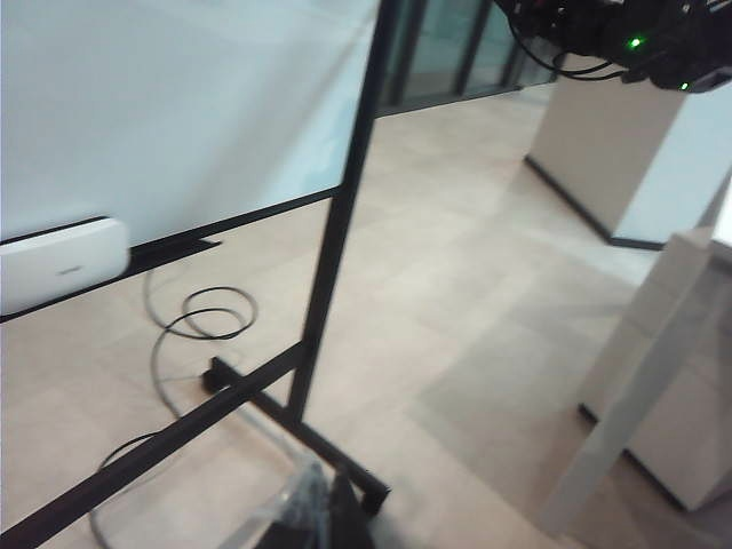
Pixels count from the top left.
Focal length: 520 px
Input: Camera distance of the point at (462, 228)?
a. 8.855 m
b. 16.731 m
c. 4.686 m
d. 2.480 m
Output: d
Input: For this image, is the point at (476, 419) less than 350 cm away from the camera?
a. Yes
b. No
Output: a
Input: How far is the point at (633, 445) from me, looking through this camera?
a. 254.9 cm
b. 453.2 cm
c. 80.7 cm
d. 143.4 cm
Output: d
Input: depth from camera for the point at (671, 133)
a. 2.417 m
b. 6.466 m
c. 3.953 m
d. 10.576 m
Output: a
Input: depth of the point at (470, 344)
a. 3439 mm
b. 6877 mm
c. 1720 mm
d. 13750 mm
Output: c
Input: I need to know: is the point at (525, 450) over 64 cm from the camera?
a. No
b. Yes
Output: b
